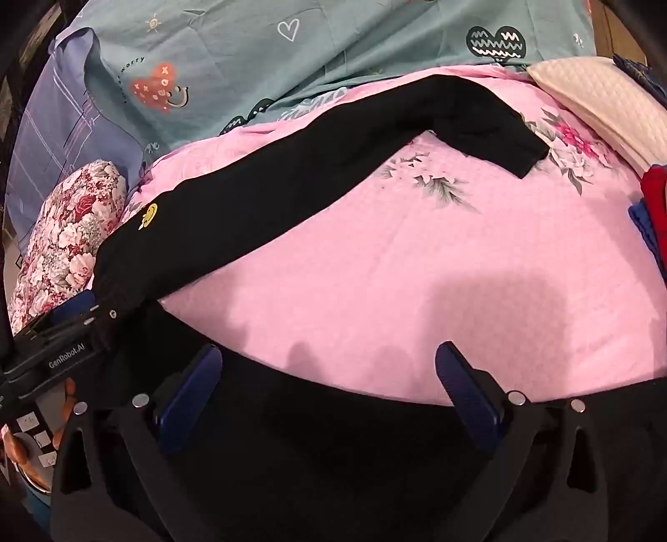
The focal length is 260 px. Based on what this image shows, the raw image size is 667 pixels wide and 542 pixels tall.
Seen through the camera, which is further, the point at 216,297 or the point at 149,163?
the point at 149,163

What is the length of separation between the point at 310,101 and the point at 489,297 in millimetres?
463

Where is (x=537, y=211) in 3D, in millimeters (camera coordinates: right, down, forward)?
(190, -56, 175)

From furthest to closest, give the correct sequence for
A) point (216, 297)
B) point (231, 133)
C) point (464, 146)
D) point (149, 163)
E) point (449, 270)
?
point (149, 163), point (231, 133), point (464, 146), point (216, 297), point (449, 270)

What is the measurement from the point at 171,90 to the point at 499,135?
64.0 centimetres

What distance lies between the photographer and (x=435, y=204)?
20.5 cm

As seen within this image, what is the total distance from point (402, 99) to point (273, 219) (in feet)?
0.648

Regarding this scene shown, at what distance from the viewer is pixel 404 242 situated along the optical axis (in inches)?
7.29

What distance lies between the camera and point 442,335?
13.3cm

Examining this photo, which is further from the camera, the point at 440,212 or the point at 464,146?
the point at 464,146

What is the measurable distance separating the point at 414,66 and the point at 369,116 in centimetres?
28.1

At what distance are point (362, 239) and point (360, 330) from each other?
7.8 cm

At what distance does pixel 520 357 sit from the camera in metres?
0.109

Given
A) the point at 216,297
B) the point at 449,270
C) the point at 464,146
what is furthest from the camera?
the point at 464,146

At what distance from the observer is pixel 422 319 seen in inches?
5.61

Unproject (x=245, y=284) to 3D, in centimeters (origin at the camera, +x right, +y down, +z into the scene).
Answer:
(-6.8, 1.0, 19.4)

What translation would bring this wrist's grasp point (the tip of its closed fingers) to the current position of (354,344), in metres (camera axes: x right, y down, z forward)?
(0.012, 0.005, 0.013)

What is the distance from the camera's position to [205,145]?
44.3cm

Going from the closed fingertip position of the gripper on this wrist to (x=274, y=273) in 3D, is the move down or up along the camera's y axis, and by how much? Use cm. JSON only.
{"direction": "up", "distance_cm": 3.5}

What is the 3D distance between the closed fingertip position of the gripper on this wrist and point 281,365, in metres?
0.039

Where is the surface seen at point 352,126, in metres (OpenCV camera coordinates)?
(0.023, -0.158, 0.245)

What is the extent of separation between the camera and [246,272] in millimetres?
203

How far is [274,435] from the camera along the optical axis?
129 mm

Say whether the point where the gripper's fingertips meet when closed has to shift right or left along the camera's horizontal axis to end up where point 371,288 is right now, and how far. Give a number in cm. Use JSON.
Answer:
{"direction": "right", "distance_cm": 2.5}

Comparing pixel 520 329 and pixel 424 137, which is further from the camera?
pixel 424 137

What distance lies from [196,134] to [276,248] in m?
0.521

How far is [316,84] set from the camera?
15.61 inches
